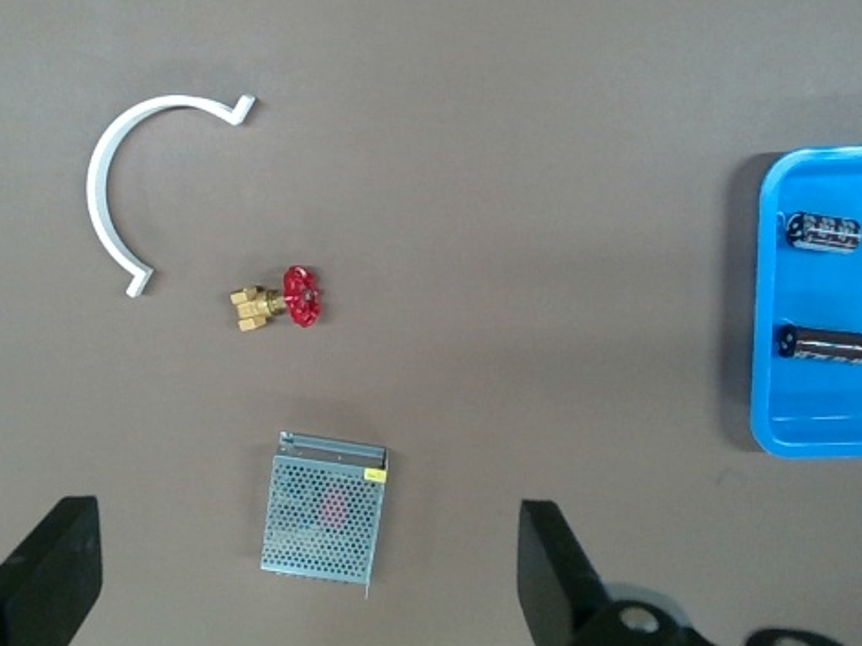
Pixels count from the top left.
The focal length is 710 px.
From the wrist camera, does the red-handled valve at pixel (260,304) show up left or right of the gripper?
Left
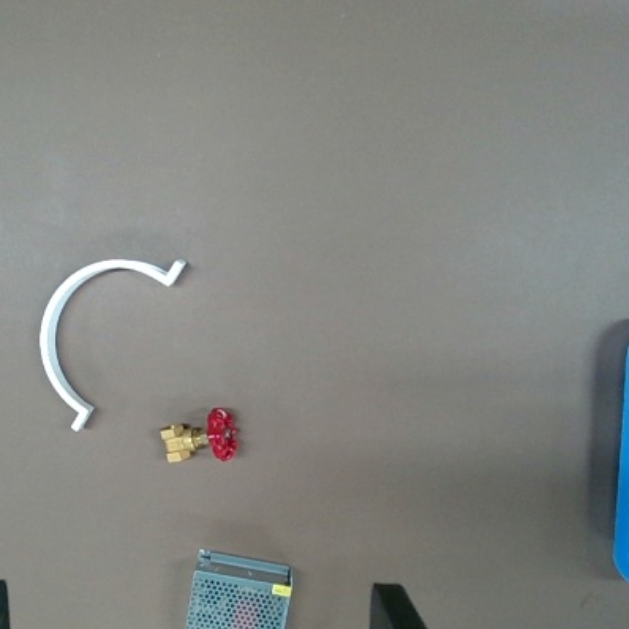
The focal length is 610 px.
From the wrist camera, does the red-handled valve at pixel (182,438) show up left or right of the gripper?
Left
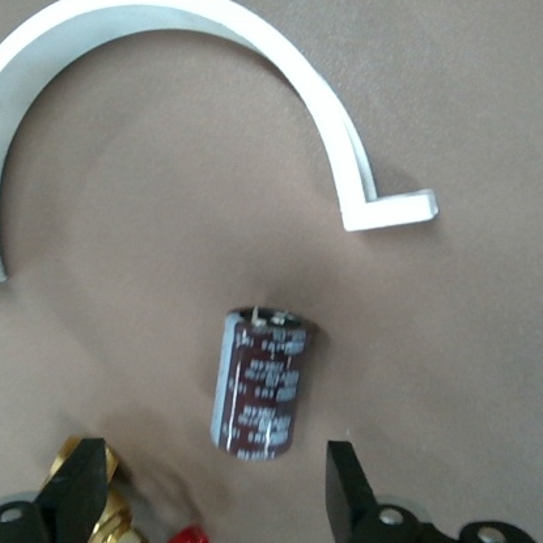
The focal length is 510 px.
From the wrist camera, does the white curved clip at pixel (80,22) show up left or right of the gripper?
Left
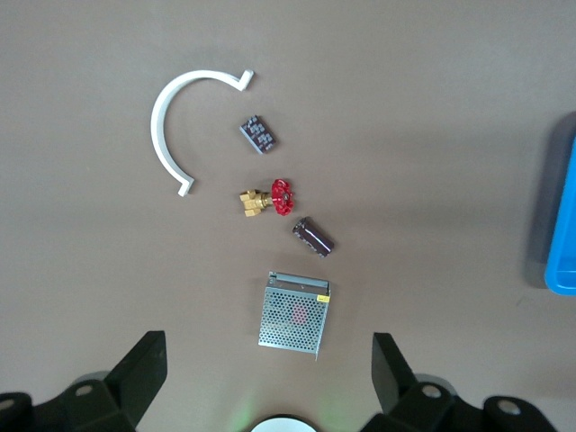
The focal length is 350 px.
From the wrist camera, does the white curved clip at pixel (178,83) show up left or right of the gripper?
Left
